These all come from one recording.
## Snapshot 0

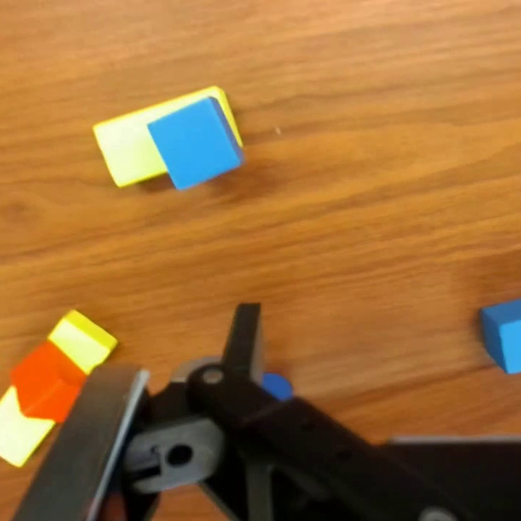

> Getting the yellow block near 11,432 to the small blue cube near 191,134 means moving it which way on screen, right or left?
Right.
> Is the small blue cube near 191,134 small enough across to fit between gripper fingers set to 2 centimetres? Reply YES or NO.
NO.
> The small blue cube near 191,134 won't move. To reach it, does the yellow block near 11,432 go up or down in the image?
Up.
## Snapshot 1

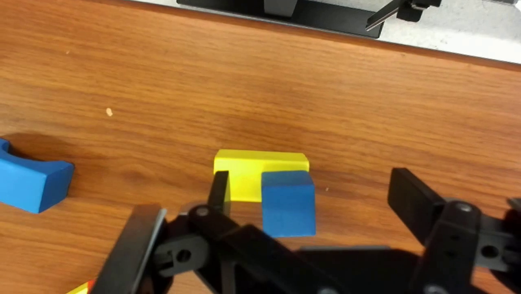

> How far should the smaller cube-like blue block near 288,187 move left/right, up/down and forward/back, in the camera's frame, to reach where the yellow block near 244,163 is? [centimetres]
Left by 2.5 centimetres / up by 1.2 centimetres / forward by 2.8 centimetres.
